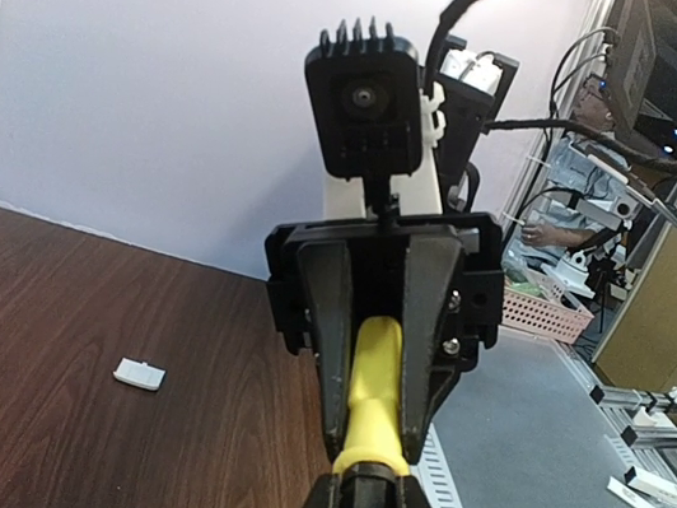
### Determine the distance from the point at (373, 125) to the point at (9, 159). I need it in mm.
Just about 798 mm.

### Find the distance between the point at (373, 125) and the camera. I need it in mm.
Somewhere near 140 mm.

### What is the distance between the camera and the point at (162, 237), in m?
0.69 m.

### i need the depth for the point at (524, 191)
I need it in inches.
Somewhere near 28 in.

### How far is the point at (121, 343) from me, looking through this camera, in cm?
Its depth is about 44 cm.

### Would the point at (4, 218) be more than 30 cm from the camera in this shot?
Yes.

